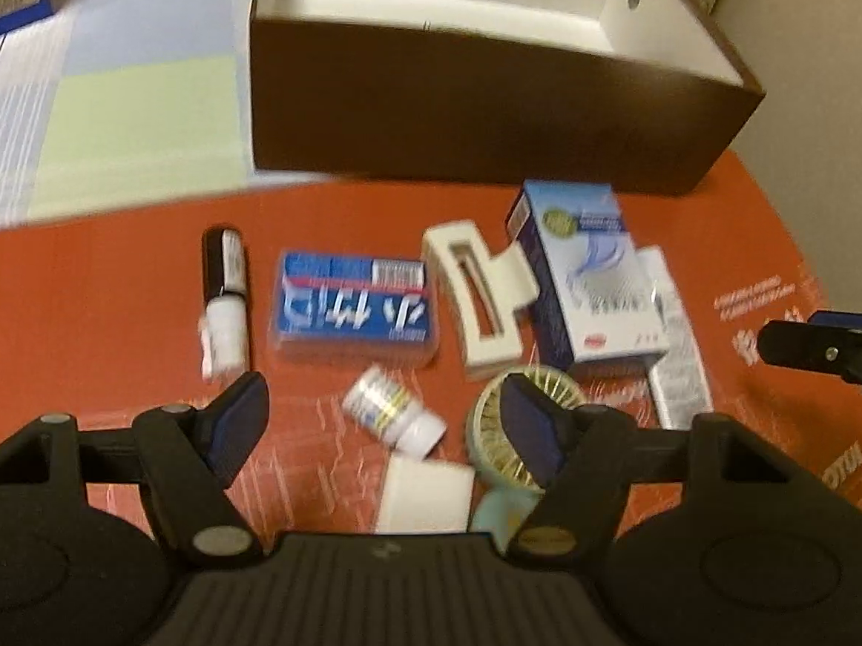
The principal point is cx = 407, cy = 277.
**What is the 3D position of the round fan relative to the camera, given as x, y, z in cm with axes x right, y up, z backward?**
4.6, -8.4, -24.4

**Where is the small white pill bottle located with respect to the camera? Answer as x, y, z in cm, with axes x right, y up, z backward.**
0.4, -7.5, -25.1

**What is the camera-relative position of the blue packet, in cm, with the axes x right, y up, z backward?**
-1.5, -3.0, -27.3

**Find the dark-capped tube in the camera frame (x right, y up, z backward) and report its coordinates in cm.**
-8.4, -2.6, -27.7

